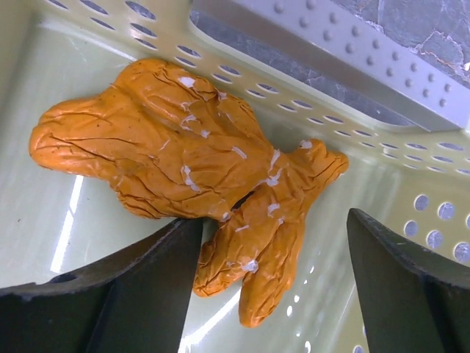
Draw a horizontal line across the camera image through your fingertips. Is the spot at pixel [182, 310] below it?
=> Yes.
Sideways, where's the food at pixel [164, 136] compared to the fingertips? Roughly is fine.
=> Left 0.04 m.
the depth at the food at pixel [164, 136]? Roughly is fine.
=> About 0.12 m.
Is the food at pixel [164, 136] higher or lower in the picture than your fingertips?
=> Higher.
